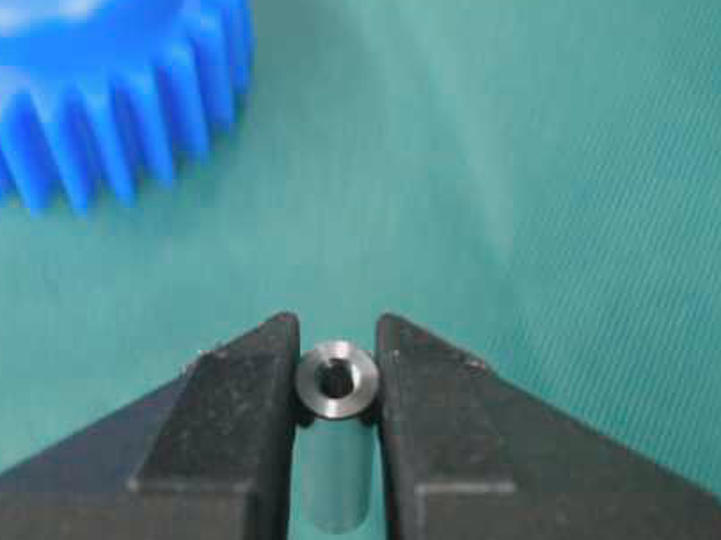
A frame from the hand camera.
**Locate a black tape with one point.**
No black tape in view.

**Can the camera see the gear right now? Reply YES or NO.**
YES.

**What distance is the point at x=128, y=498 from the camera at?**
About 9.3cm.

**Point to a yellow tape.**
No yellow tape in view.

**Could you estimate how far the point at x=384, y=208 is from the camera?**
About 24.2cm.

